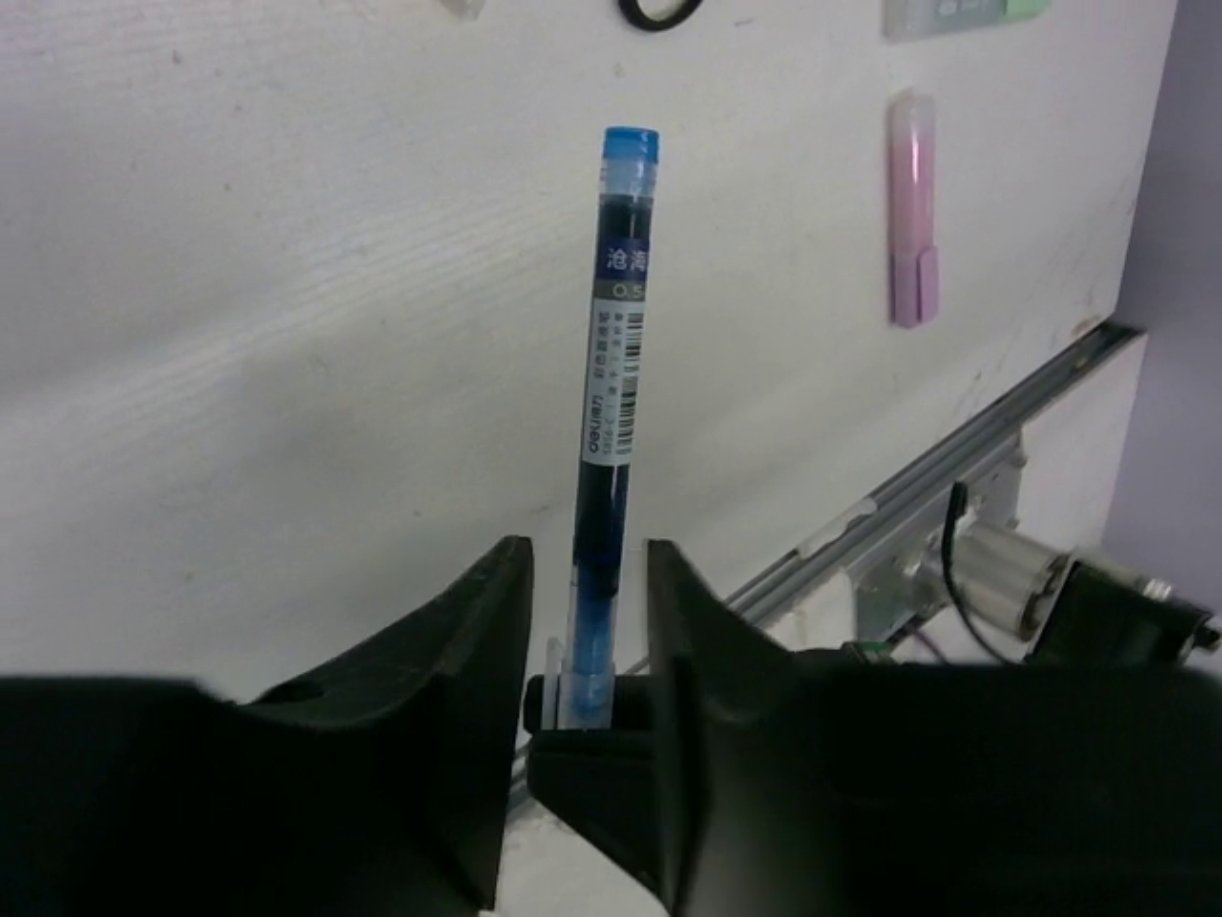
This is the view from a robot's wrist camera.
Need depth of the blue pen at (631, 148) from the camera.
Maybe 131 millimeters.

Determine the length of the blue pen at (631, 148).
Maybe 115 millimeters.

